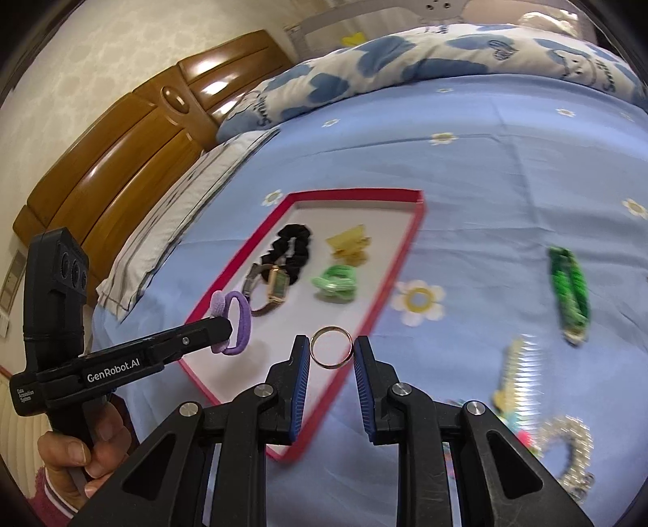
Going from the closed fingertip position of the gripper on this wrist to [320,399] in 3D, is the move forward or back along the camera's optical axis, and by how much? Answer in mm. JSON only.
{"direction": "forward", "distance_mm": 26}

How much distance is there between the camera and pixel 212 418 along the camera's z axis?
6.3 centimetres

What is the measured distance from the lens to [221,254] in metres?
0.387

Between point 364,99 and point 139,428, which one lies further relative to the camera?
point 364,99

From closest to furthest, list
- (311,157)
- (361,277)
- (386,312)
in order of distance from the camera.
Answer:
(386,312) < (361,277) < (311,157)

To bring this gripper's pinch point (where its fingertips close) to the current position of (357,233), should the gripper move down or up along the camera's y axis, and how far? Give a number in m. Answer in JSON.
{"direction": "up", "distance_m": 0.080}

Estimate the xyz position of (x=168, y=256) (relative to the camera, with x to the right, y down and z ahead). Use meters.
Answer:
(-0.394, -0.055, 0.518)

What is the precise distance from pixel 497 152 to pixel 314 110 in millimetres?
689

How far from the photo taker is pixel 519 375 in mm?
125

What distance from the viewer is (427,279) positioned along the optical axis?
20.9 centimetres

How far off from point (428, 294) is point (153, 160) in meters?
1.078

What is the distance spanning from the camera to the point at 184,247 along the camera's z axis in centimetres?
49.7

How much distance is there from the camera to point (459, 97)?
40.7 centimetres

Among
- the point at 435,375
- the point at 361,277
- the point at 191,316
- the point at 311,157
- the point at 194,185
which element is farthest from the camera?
the point at 194,185

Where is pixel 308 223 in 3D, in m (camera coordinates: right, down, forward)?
(-0.029, -0.075, 0.336)

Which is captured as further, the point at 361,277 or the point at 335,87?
the point at 335,87

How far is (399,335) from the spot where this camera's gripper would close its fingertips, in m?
0.080

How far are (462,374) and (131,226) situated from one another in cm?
105.8

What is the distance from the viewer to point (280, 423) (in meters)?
0.063

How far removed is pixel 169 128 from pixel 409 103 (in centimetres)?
94.5

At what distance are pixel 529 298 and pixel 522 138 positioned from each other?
0.286 m

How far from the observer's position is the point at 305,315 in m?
0.241

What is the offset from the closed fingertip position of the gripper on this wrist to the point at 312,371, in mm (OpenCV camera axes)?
(-15, 41, 70)

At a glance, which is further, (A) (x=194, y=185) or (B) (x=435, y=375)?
(A) (x=194, y=185)

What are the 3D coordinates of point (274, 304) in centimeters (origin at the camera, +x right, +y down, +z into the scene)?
(-5.8, 2.7, 26.0)

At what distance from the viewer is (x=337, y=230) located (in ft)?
0.984

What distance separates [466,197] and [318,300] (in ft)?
0.658
